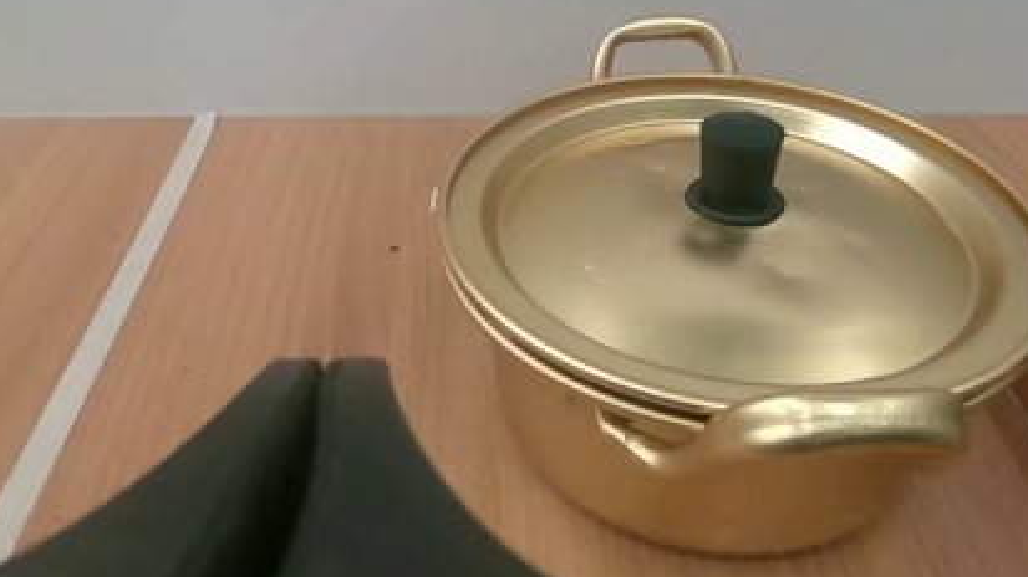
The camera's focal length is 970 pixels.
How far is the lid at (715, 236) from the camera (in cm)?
27.7
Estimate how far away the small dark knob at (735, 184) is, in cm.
26.8
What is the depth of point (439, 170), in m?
0.449
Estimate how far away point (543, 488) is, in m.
0.287
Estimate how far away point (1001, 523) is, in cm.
27.1
